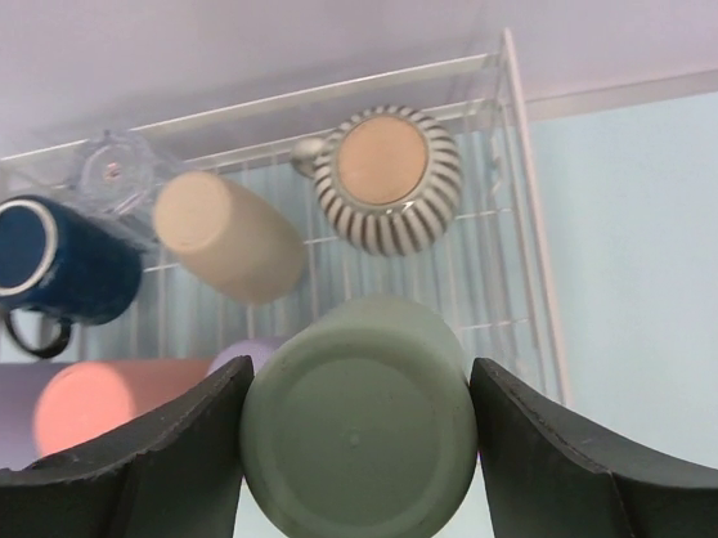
Query: Rotate the picture so its left edge becomes the top. Is the tan cup at (227, 237) now above or below the salmon cup at (117, 393)?
Result: Below.
Query: From the camera's view, which side of the salmon cup at (117, 393) should you push, left or right, to slide it away from the tan cup at (227, 237)?
Result: Right.
Query: In a depth visualization where nearer surfaces are drawn brighter, which would appear darker, the green cup at (359, 444) or the ribbed mug at (385, 179)?
Result: The ribbed mug.
Query: Splitting the photo down the middle, which half would be safe to throw away if the navy mug at (46, 261) is needed, left or right?
Result: Right.
Query: A robot ignoring depth compares the image sizes of the green cup at (359, 444) and the navy mug at (46, 261). Would it underestimate or overestimate the true size of the navy mug at (46, 261) relative to the green cup at (359, 444)?
Result: Underestimate.
Query: Stitching this image onto the left end of a panorama, would the navy mug at (46, 261) sit nearer the stitch line than the far edge?
Result: No.
